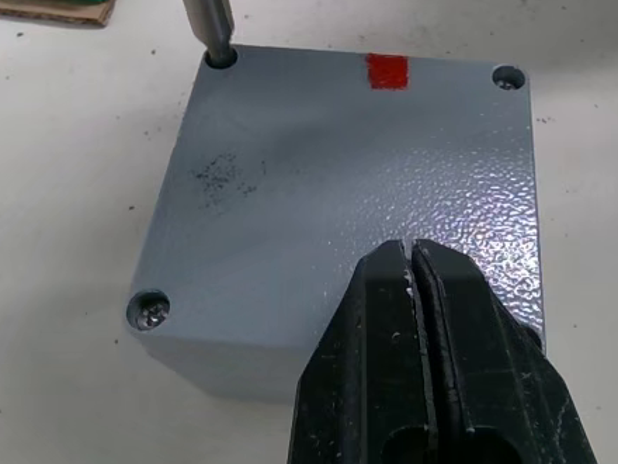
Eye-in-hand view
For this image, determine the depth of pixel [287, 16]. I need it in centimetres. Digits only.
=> 21.3
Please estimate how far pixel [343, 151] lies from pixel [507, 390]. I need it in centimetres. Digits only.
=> 6.6
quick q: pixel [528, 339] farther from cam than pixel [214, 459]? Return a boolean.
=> false
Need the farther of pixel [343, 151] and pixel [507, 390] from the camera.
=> pixel [343, 151]
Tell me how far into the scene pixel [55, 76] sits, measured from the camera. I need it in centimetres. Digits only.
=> 20.5
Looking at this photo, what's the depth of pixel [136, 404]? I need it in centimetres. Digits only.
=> 14.8
